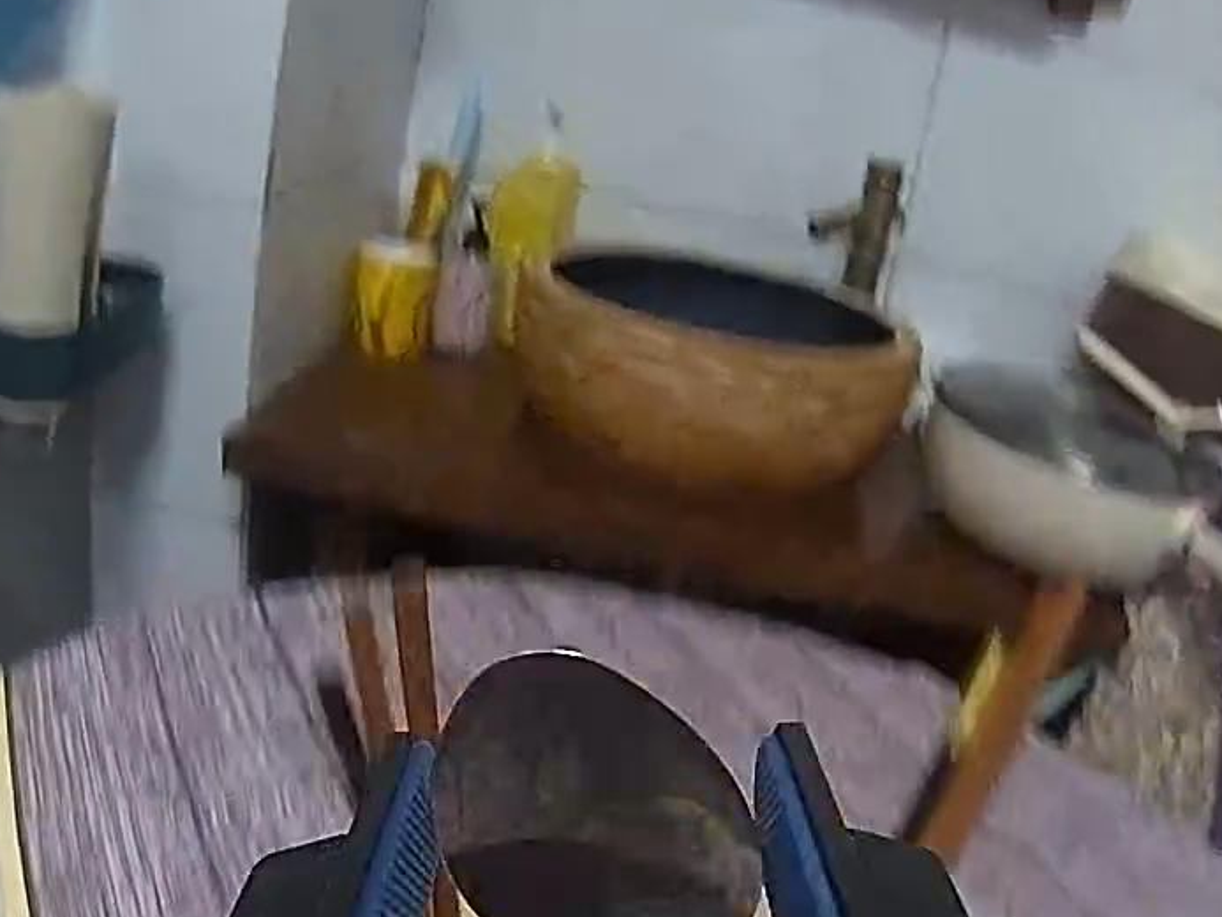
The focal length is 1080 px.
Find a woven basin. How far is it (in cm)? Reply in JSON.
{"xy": [704, 372], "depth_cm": 84.6}
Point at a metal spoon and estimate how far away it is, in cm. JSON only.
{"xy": [596, 834], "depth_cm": 12.1}
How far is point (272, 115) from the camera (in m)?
0.83
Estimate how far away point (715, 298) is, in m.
1.13
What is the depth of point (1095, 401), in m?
0.96
